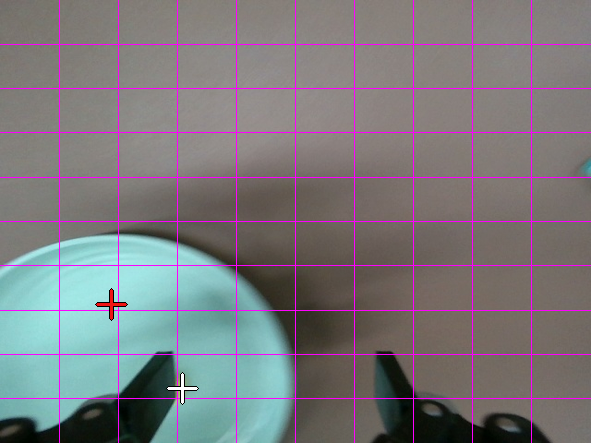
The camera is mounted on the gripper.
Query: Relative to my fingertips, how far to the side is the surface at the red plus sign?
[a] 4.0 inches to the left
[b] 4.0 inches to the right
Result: a
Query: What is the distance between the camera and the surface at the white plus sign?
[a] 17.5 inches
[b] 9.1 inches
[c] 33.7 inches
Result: b
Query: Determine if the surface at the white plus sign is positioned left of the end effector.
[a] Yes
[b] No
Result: a
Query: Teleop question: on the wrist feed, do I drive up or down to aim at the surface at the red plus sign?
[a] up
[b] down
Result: a
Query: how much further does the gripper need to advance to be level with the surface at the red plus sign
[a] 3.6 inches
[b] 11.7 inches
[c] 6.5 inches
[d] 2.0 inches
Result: d
